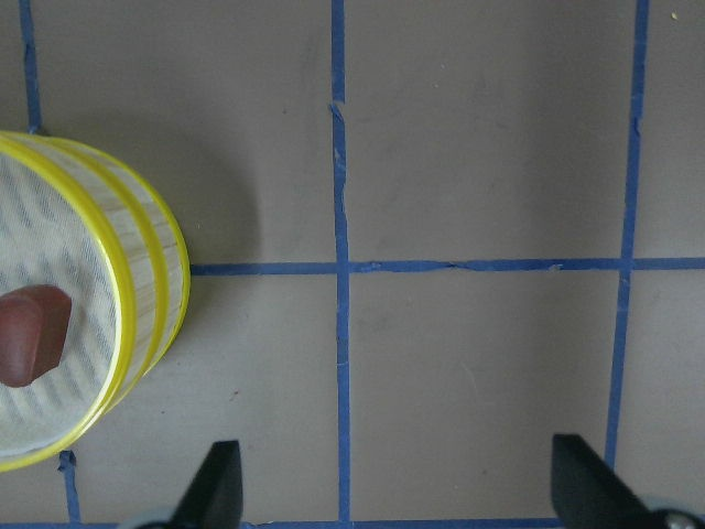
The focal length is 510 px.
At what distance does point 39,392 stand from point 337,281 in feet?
0.75

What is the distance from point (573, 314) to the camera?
16.83 inches

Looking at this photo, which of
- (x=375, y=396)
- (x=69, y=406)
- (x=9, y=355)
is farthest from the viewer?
(x=375, y=396)

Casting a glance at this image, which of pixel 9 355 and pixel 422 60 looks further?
pixel 422 60

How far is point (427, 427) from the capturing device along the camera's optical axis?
44.9 centimetres

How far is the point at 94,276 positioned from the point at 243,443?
7.90 inches

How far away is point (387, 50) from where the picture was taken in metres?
0.40

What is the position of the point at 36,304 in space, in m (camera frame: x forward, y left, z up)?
(0.327, 0.204, -0.026)

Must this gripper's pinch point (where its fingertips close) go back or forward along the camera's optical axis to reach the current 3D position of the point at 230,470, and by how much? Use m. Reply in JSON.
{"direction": "back", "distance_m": 0.027}

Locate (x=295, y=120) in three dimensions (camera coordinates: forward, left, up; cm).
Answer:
(41.1, 4.7, 11.5)

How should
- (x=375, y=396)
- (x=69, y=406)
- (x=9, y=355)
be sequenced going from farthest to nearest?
(x=375, y=396) → (x=69, y=406) → (x=9, y=355)

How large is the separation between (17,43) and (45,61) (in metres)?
0.03

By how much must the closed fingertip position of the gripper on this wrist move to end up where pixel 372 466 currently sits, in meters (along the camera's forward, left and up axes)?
(0.297, -0.004, -0.123)

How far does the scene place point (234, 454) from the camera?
13.8cm

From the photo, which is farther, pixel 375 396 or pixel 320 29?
pixel 375 396

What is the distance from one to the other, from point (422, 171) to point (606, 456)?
0.30m

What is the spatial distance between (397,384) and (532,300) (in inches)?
5.27

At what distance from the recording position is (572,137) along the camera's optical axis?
0.41 m

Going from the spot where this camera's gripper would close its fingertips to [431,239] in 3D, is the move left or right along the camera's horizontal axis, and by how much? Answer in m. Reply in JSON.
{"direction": "right", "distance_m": 0.051}

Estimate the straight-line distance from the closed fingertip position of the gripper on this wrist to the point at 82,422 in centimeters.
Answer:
24.8

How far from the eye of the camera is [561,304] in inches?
16.74

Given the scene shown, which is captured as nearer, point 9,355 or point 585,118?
point 9,355

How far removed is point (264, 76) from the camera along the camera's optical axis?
0.41 metres

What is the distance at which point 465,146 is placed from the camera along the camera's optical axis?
409 millimetres

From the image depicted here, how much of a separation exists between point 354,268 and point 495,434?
19.3 centimetres

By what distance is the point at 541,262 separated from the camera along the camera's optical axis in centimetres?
41.9

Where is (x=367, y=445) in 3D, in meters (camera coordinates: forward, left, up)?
(0.454, -0.011, -0.161)
